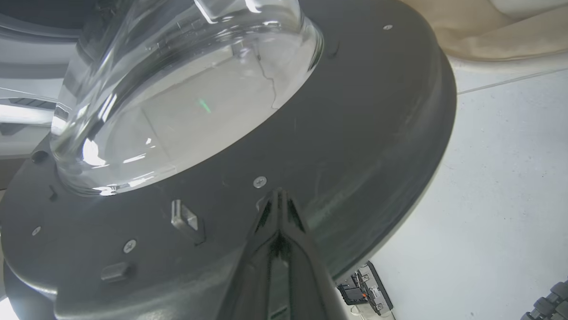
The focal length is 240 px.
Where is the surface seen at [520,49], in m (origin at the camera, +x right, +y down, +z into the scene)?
(0.249, -0.116, 0.247)

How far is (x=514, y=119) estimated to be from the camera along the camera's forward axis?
44.2cm

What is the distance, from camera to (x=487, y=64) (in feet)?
0.838

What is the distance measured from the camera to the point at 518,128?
440 mm

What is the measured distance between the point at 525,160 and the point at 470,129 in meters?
0.134

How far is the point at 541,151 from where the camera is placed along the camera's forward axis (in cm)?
40.9

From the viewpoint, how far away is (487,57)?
0.864ft

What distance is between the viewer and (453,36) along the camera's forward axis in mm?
304

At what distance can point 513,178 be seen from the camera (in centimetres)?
48.1

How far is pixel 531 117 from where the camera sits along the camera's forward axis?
1.349 ft

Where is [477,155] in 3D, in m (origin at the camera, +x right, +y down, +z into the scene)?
(0.467, -0.012, 0.563)

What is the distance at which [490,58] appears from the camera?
0.260 m

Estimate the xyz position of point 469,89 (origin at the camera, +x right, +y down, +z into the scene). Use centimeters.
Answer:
(41.3, -15.6, 53.0)

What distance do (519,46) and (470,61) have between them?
0.049m
